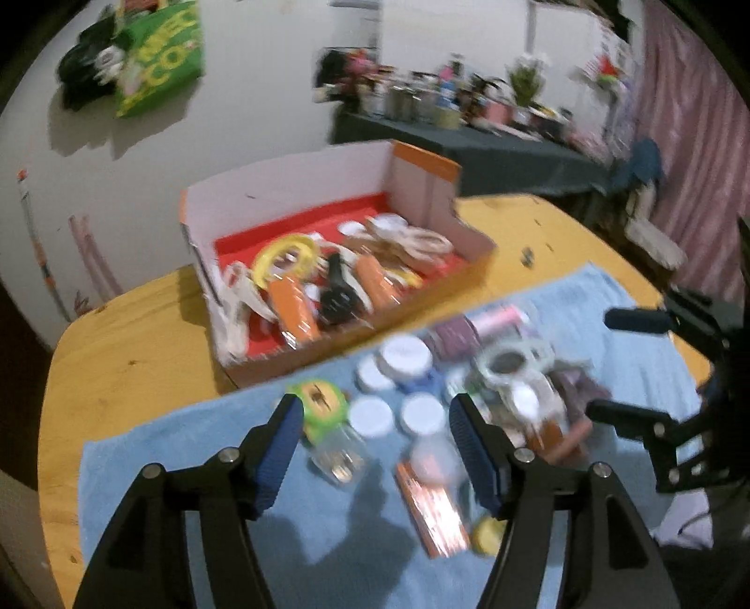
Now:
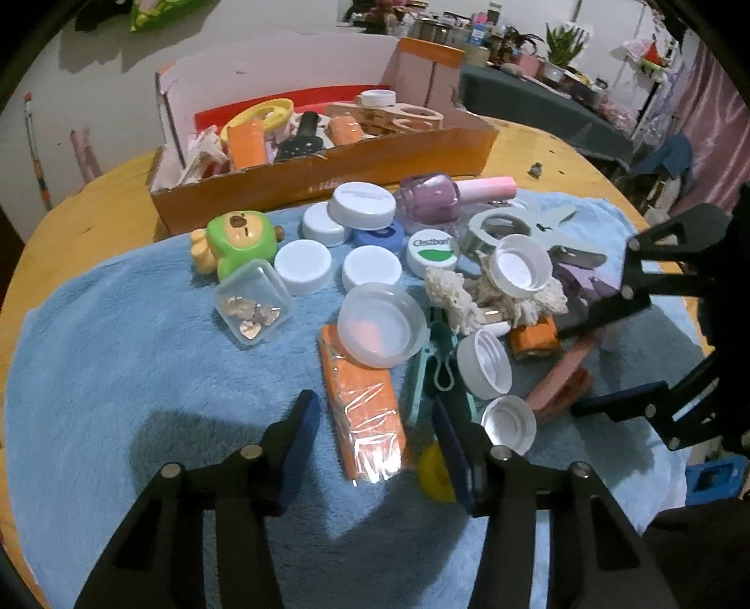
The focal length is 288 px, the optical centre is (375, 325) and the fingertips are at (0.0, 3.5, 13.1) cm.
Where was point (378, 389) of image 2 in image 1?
[443, 499]
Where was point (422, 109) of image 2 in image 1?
[430, 234]
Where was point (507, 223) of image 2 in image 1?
[516, 356]
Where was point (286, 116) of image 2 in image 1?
[313, 259]
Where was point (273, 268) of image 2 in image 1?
[351, 427]
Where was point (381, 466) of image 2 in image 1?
[452, 547]
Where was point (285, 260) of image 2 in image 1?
[357, 418]
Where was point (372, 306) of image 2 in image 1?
[431, 445]
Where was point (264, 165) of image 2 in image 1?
[320, 337]
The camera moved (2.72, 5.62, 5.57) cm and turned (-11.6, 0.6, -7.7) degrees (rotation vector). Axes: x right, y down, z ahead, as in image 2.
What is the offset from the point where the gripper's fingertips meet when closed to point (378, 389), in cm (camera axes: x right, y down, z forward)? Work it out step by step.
In image 1: (443, 499)
Lens distortion: too large to triangulate
Depth: about 12.1 cm
Right of the camera = (x - centre x) * depth / focal length = (378 - 375) * 12.1 / 288 = 0.1 cm
Down from the camera = (y - centre y) * depth / focal length = (389 - 325) * 12.1 / 288 = 2.7 cm
From the fingertips = (right, down, depth) - fingertips = (0.1, 2.7, 12.1) - (0.0, 3.5, 13.1) = (0.1, -0.8, -1.0) cm
Would closing now pinch that exact spot? yes
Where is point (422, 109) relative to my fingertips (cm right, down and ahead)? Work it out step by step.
In image 1: (430, 234)
Lens distortion: too large to triangulate
Depth: about 20.6 cm
Right of the camera: about 4.3 cm
Down from the camera: about -19.7 cm
From the fingertips = (right, down, depth) - fingertips = (4.3, -19.7, 20.6) - (0.0, 3.5, 13.1) = (4.3, -23.2, 7.5) cm
Would closing now pinch that exact spot? no
